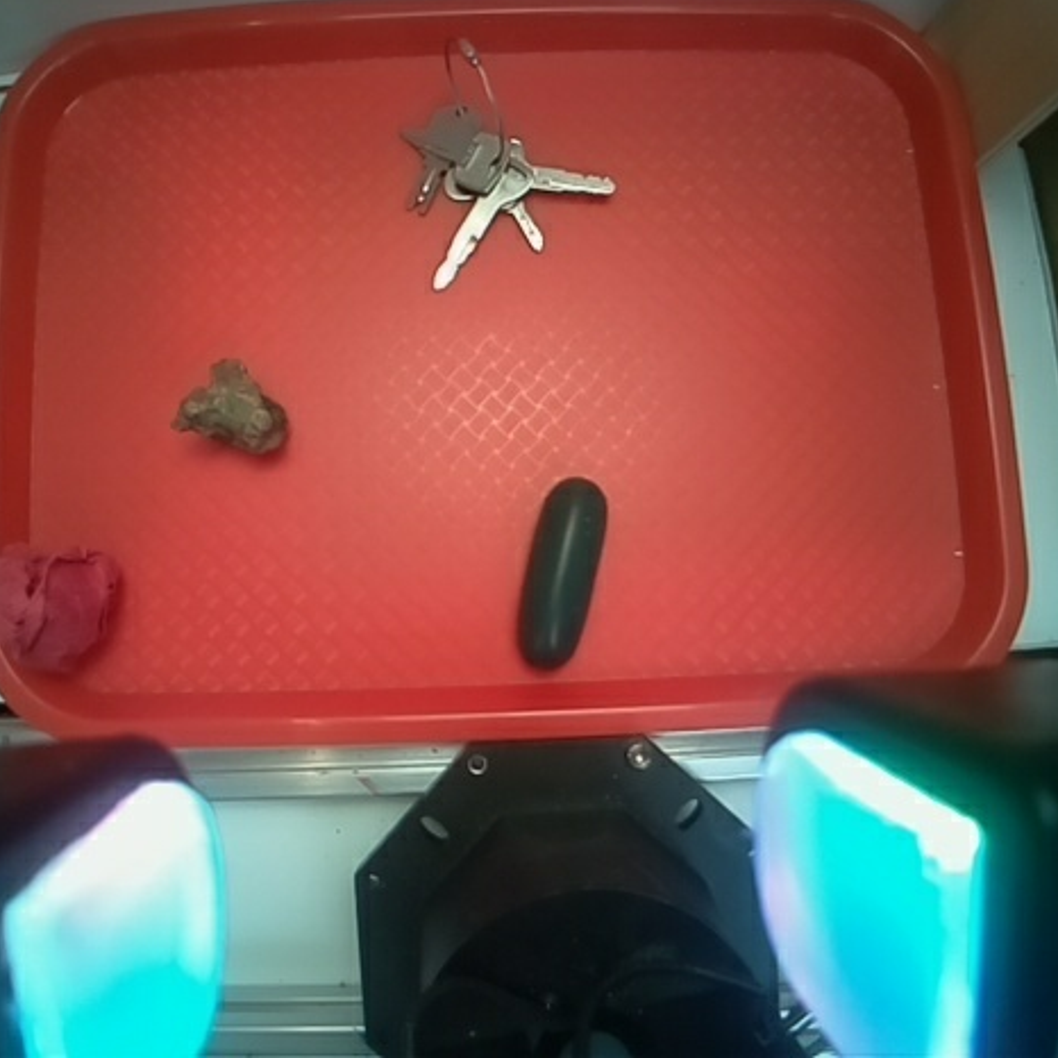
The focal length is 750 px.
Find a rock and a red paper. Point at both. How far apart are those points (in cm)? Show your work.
Rock: at (232, 407), depth ≈ 26.8 cm
Red paper: at (46, 609), depth ≈ 25.1 cm
Gap in the image plane ≈ 9.3 cm
Depth gap = 26.8 - 25.1 = 1.7 cm
Distance = √(gap in the image plane² + depth gap²) = √(9.3² + 1.7²) = 9.5 cm
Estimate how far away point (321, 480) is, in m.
0.295
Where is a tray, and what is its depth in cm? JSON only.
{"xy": [952, 312], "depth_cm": 29.5}
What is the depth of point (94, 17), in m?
0.296
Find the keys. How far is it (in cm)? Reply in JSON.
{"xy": [482, 175], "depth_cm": 29.9}
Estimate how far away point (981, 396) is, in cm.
28.5
